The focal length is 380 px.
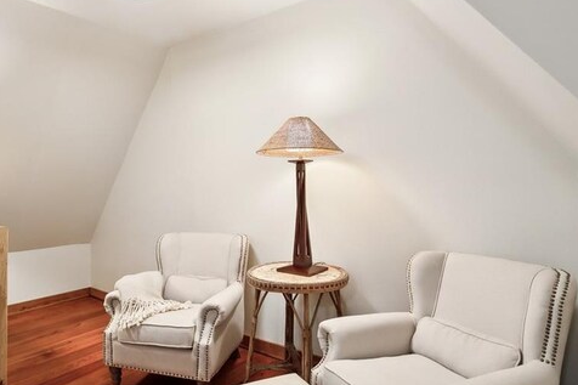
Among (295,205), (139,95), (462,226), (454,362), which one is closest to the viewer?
(454,362)

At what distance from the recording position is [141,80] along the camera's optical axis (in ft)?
10.4

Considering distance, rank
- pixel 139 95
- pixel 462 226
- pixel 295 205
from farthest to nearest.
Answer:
pixel 139 95
pixel 295 205
pixel 462 226

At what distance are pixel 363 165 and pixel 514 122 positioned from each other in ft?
2.53

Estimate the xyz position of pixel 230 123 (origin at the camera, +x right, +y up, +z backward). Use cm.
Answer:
(-45, 53, -285)

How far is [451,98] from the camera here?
206 centimetres

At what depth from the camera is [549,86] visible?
126 centimetres

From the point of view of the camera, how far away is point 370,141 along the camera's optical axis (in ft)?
7.63

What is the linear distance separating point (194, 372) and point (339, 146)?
1558 mm

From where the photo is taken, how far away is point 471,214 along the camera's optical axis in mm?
2026

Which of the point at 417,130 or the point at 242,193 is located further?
the point at 242,193

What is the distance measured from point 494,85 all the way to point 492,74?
7 cm

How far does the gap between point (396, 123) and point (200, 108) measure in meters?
1.55

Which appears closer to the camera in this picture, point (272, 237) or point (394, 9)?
point (394, 9)

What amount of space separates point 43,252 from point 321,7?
334cm

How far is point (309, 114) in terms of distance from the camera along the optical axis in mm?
2531

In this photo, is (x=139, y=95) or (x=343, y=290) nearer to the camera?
(x=343, y=290)

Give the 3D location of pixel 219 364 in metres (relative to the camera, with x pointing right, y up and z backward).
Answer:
(-0.41, -0.99, -2.16)

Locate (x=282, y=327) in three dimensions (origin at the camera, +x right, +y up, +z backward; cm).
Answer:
(-6, -92, -262)

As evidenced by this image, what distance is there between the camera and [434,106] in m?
2.12

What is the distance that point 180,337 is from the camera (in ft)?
6.56

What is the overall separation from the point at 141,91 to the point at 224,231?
1.47 meters

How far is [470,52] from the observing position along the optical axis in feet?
6.23
